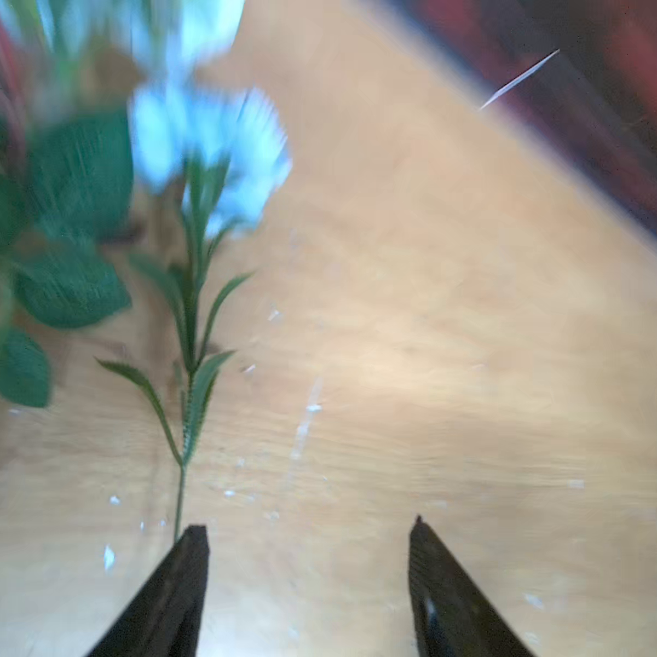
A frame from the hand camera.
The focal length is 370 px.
| fingertips → the ruffled pale blue fabric carnation near (187,121) (mm) | 151 |
